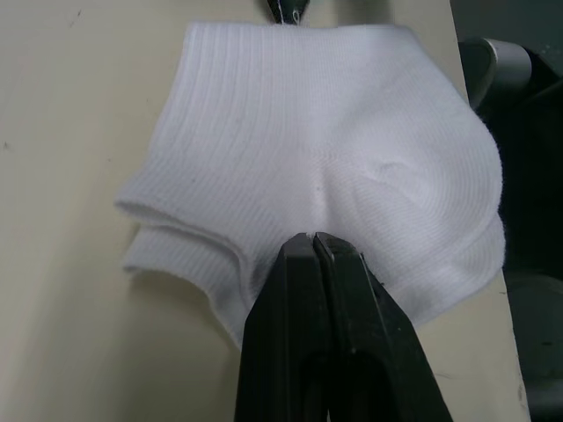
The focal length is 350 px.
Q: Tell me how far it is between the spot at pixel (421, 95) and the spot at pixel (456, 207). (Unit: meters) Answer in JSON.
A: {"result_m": 0.041}
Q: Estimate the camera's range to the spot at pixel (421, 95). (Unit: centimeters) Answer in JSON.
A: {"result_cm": 11.2}
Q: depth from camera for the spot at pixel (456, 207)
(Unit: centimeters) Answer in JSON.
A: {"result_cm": 9.2}
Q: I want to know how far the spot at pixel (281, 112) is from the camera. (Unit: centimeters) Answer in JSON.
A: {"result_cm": 10.6}
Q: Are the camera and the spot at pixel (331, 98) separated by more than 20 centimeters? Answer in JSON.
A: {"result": false}
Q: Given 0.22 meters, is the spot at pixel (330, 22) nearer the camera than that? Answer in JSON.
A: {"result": true}
